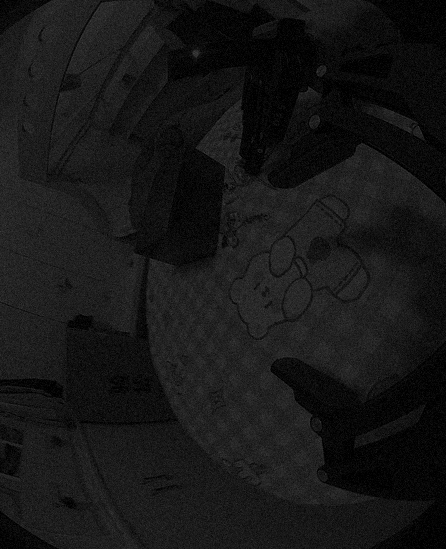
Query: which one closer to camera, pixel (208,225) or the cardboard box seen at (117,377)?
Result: pixel (208,225)
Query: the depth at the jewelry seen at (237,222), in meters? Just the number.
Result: 0.23
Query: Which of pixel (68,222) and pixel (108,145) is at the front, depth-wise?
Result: pixel (68,222)
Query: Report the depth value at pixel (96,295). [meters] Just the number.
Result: 1.48
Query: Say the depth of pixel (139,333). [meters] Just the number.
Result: 1.30
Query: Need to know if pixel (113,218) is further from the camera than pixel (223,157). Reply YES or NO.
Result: YES.
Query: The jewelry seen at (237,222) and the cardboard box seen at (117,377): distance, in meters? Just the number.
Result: 0.94
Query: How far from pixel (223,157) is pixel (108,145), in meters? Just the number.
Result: 2.10
